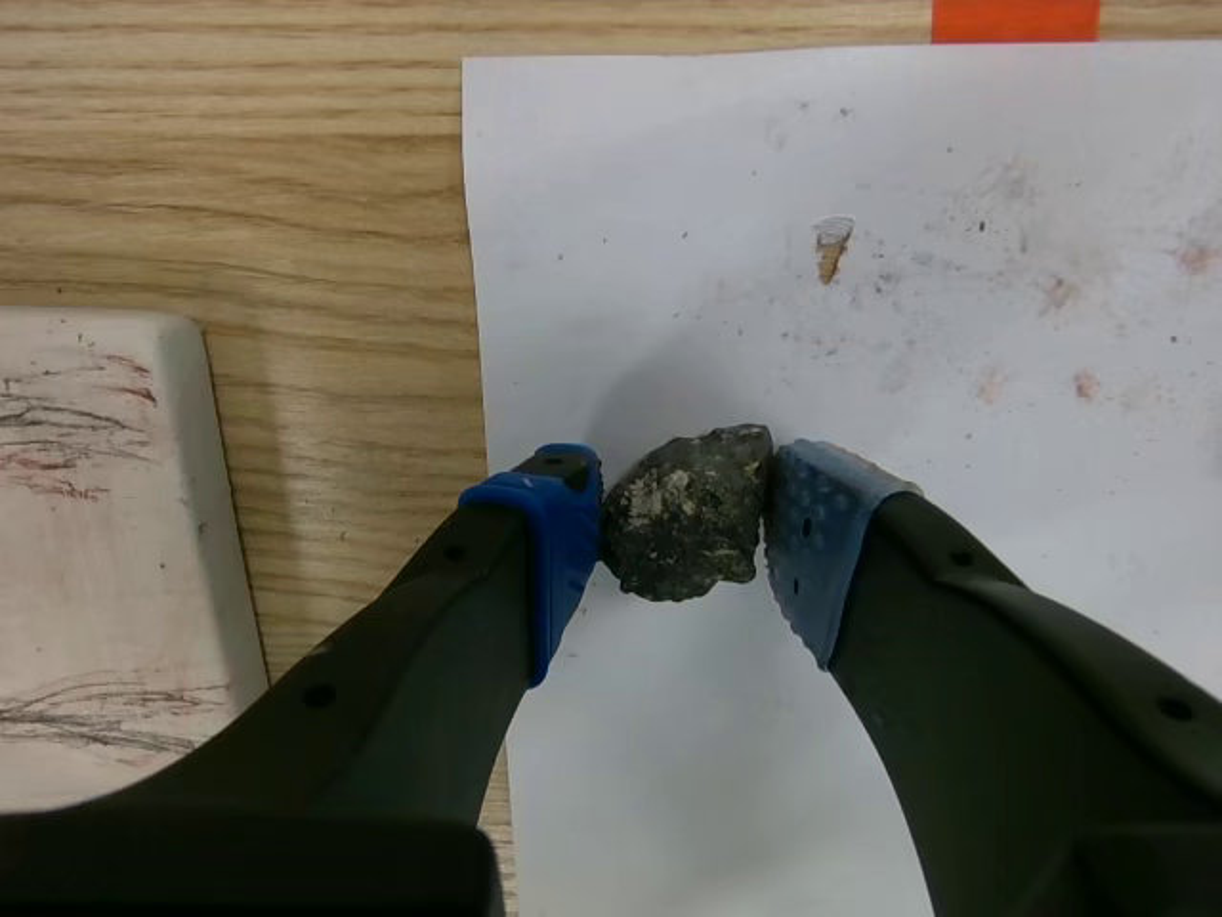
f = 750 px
Compute the norm of the vector from the dark grey-brown mineral at [690, 512] to the white paper at [993, 249].
Answer:
2.3in
What width must the gripper clear to close on the dark grey-brown mineral at [690, 512]?
Answer:
1.1in
depth from camera for the white streak plate at [96, 554]
Answer:
4.6in
i need the depth for the white paper at [993, 249]
Answer:
4.0in
